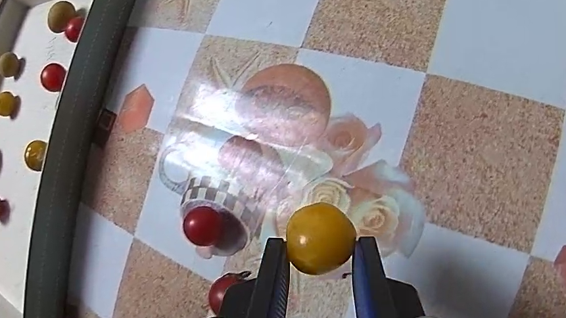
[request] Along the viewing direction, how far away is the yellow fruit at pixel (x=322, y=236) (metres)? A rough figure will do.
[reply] Close to 0.12 metres.
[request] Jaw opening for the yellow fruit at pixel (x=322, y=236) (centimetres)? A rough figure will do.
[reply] It measures about 2 centimetres.
